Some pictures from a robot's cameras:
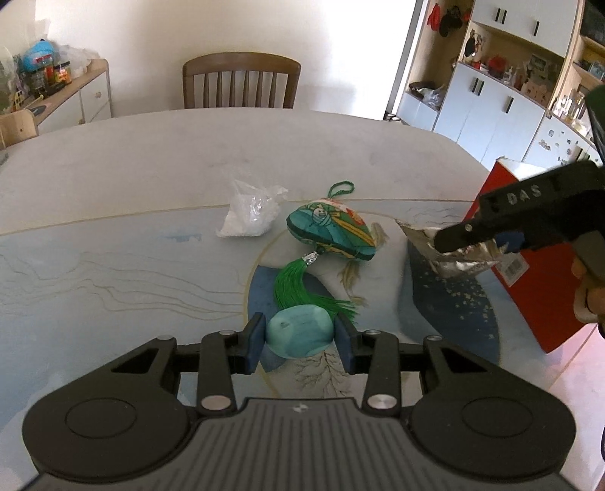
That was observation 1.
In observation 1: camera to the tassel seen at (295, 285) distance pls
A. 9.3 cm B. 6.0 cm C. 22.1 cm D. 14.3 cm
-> C. 22.1 cm
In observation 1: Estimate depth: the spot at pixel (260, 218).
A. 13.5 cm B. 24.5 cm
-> B. 24.5 cm
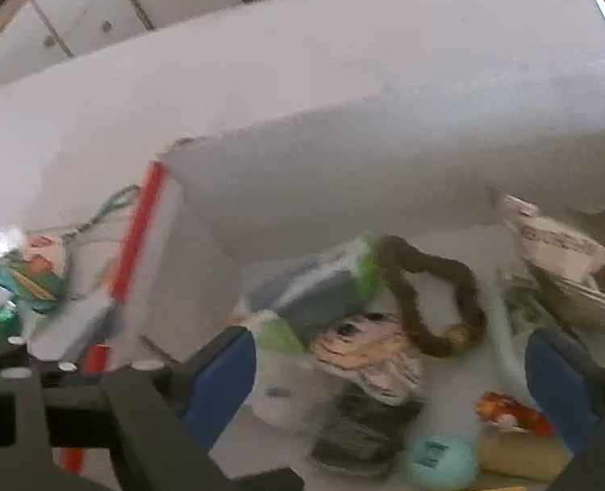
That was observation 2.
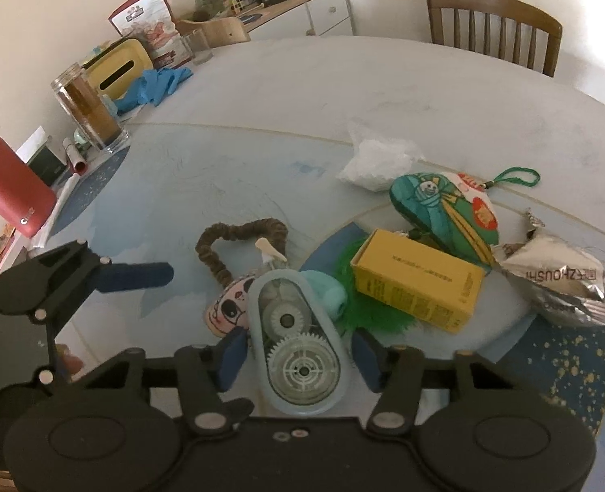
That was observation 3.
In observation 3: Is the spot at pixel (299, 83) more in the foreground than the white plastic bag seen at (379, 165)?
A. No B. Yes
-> A. No
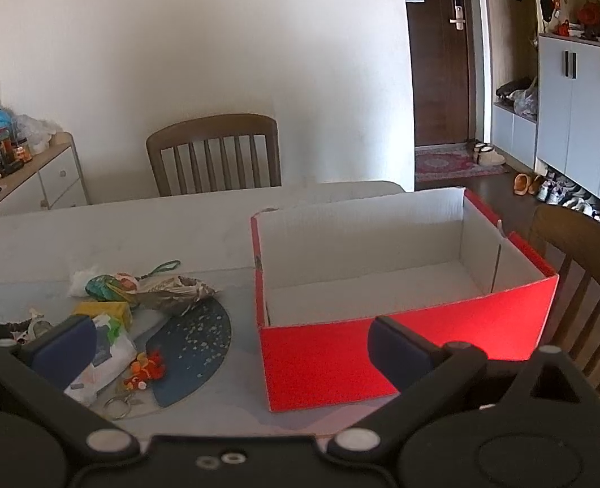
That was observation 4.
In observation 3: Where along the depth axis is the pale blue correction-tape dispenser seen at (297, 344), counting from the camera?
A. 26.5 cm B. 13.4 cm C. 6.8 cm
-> B. 13.4 cm
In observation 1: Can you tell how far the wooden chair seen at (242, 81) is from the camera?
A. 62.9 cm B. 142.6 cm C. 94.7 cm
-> C. 94.7 cm
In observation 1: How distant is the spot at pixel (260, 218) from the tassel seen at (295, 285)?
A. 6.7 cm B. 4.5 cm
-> A. 6.7 cm
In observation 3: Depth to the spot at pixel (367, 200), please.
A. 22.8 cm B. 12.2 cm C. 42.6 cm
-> A. 22.8 cm
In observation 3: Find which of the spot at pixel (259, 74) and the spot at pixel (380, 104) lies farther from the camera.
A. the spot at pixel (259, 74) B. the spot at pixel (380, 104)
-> A. the spot at pixel (259, 74)
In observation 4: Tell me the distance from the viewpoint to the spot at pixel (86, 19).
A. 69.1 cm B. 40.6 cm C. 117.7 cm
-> C. 117.7 cm
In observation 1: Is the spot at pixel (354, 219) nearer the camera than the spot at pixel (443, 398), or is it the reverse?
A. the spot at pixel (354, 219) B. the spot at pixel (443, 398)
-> B. the spot at pixel (443, 398)
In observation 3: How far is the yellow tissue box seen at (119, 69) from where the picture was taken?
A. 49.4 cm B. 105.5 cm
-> A. 49.4 cm
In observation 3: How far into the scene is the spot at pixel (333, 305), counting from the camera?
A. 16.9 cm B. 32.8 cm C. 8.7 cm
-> A. 16.9 cm
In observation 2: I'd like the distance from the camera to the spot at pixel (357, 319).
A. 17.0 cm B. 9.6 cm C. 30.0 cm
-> C. 30.0 cm
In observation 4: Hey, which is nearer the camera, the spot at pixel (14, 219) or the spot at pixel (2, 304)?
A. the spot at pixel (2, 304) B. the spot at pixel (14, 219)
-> A. the spot at pixel (2, 304)
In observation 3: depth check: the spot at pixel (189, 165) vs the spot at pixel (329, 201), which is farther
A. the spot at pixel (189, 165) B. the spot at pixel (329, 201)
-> A. the spot at pixel (189, 165)
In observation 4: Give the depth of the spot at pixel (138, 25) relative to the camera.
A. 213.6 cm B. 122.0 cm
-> B. 122.0 cm
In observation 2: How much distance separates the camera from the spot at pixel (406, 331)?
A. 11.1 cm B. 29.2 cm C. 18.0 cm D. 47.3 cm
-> B. 29.2 cm
